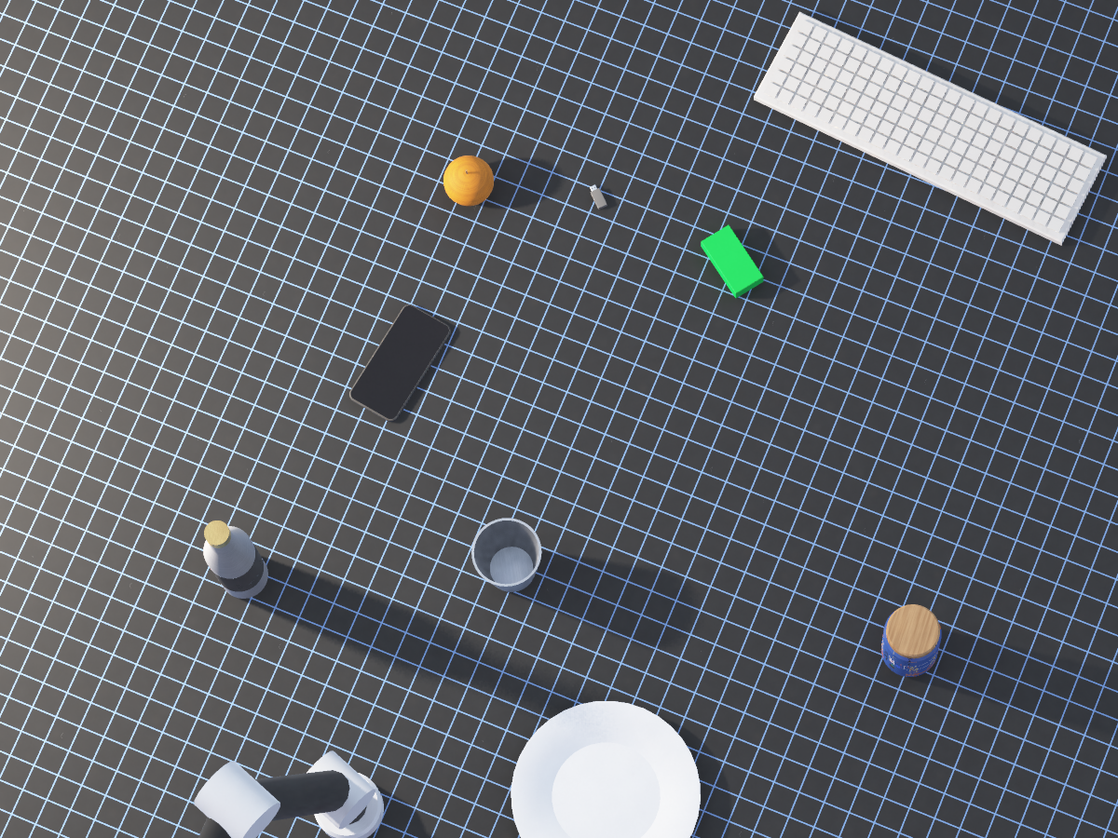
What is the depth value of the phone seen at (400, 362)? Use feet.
14.7 feet.
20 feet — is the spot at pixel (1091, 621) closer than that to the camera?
yes
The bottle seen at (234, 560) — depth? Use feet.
14.0 feet, roughly.
